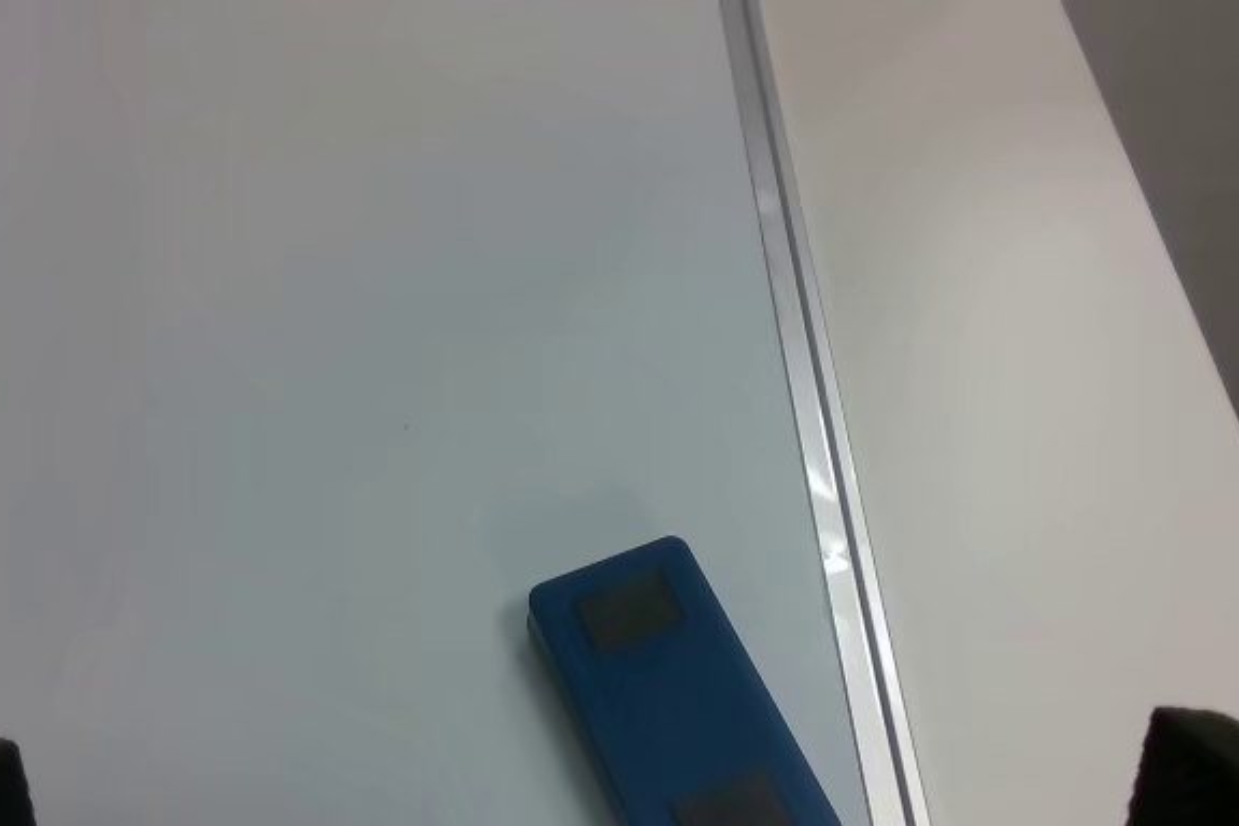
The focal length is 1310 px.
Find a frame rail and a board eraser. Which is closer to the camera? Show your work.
Frame rail: pixel (818, 495), depth ≈ 46.6 cm
Board eraser: pixel (687, 730), depth ≈ 38.1 cm
Comparison: 38.1 < 46.6
Answer: board eraser
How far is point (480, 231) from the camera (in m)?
0.540
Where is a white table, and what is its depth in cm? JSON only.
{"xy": [1033, 431], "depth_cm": 48.3}
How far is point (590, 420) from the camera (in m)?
0.483
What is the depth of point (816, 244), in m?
0.539
